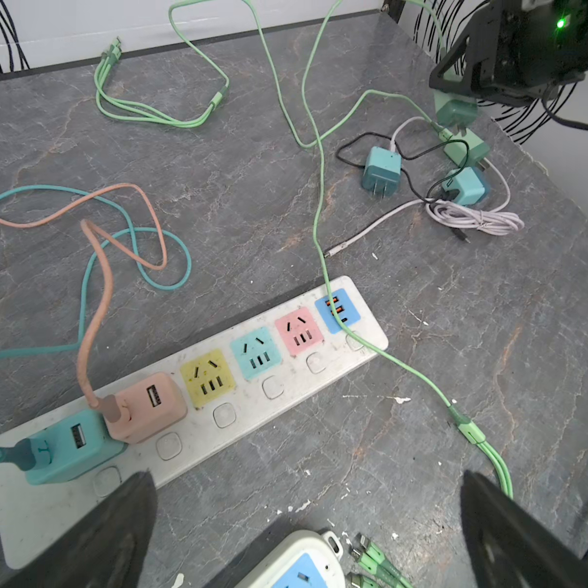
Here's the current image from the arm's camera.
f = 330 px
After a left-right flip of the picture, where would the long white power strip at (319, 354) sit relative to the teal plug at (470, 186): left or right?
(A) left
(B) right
B
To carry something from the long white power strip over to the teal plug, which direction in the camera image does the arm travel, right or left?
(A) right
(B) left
A
